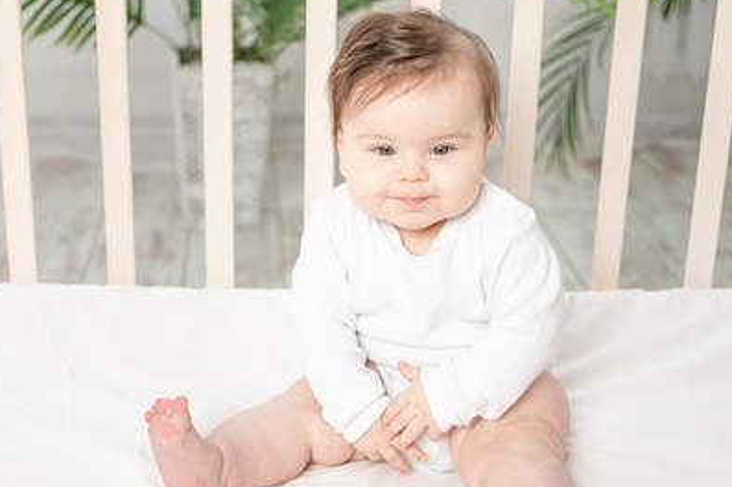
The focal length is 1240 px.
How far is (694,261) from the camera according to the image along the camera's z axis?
1.55 meters

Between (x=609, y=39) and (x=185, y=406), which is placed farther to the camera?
(x=609, y=39)

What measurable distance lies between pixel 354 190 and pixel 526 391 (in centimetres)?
26

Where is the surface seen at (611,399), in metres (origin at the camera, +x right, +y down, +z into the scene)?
(0.26, 0.16, 1.32)

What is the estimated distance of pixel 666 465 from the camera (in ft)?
3.94

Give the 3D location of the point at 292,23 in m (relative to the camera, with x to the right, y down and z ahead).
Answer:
(-0.15, -0.44, 2.49)

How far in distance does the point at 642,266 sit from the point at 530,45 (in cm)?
104

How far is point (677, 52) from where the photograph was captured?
3.03 meters

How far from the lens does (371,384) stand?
47.8 inches

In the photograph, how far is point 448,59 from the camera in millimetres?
1151

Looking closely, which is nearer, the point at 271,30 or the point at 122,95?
the point at 122,95

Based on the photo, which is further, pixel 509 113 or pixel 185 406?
pixel 509 113

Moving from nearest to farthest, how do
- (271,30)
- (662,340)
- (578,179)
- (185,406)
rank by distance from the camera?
(185,406)
(662,340)
(271,30)
(578,179)

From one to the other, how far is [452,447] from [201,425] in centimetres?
25

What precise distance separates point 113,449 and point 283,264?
1204 mm

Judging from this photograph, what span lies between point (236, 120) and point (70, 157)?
572 mm

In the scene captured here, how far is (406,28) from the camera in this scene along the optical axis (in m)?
1.16

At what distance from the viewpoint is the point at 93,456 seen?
119 cm

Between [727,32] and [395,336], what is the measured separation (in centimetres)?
57

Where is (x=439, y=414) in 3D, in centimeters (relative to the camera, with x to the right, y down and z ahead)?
(7, 16, 118)

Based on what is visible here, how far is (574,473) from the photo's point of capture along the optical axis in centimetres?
119

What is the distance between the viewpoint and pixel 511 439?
1.16 m

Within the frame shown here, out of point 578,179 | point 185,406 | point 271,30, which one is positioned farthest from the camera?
point 578,179
